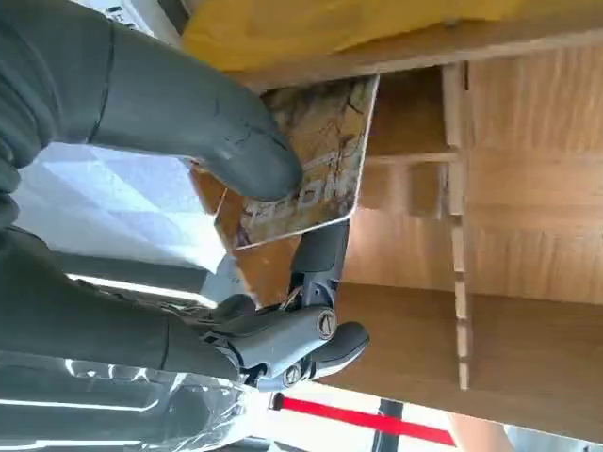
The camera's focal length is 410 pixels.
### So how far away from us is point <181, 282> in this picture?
3.34 metres

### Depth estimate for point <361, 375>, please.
0.24 metres

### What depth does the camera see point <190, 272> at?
3.37 metres

